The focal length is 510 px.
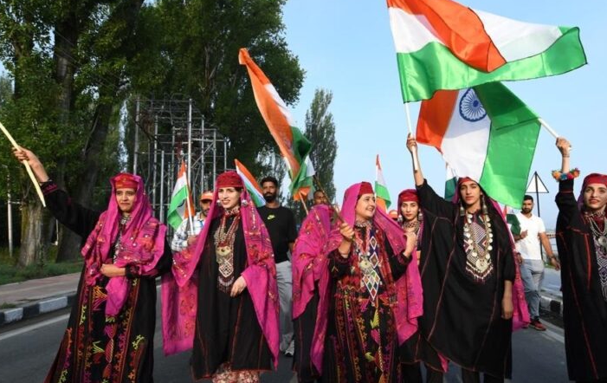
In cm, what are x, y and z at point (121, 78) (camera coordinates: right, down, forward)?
(-504, -315, 1449)

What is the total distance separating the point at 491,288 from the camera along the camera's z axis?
131 inches

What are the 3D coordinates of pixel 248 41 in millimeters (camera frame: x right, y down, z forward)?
(-2754, -7672, 26115)

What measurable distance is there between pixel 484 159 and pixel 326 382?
220 cm

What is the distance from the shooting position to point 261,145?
27.8 meters

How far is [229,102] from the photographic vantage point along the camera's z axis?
24.9 metres

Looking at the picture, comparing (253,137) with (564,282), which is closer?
(564,282)

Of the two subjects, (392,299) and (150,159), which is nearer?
(392,299)

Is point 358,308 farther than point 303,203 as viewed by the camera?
No

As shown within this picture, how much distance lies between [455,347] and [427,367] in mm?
248

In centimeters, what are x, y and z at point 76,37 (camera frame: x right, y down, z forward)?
(-606, -412, 1400)

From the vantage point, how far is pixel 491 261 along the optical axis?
3.36 m

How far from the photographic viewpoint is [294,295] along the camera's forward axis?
3.50m

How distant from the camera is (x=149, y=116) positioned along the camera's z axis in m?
21.7

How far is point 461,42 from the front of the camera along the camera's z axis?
4.10m

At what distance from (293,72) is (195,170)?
840cm

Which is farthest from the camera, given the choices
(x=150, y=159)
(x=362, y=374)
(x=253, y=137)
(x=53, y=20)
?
(x=253, y=137)

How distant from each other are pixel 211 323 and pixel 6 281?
10782 mm

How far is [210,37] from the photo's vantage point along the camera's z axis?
80.4 feet

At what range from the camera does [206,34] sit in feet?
79.6

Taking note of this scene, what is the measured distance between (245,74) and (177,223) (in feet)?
62.1

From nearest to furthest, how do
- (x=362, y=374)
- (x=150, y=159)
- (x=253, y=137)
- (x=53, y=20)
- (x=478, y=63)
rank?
(x=362, y=374)
(x=478, y=63)
(x=53, y=20)
(x=150, y=159)
(x=253, y=137)

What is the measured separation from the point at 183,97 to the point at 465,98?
20.9 m
